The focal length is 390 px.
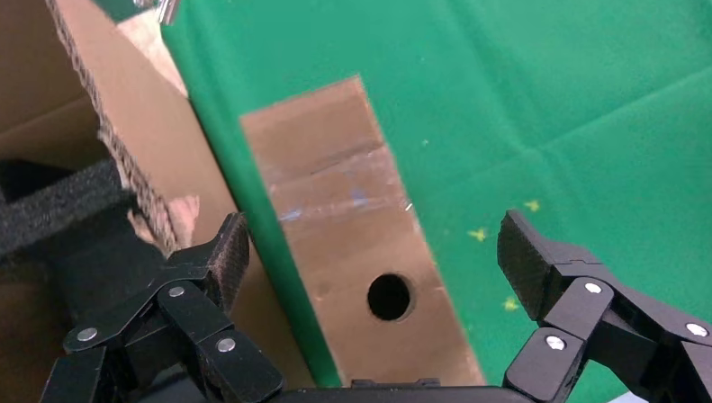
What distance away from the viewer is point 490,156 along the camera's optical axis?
1.323 ft

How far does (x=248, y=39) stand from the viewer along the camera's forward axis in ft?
1.250

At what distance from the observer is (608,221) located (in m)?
0.410

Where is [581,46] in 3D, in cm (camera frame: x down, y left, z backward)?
(-16.2, -23.6, -41.2)

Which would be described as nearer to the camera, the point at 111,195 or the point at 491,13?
the point at 111,195

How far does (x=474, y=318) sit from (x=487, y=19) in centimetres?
30.7

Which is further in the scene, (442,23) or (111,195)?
(442,23)

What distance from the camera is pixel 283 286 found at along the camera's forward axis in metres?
0.382

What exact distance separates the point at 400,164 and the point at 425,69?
100 mm

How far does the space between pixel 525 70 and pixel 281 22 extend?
25.3cm

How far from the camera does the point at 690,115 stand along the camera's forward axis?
417mm

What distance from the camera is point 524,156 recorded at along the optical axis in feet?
1.332

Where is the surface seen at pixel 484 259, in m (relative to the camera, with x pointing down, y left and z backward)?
(0.059, -0.131, -0.401)

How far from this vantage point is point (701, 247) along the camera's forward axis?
16.34 inches

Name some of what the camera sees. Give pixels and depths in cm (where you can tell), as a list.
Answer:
- carton [101,145]
- green cloth [549,101]: 40.8 cm
- cardboard box [361,253]

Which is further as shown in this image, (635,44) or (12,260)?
(635,44)

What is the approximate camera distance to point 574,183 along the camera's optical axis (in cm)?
40.9

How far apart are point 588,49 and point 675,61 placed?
0.312 ft
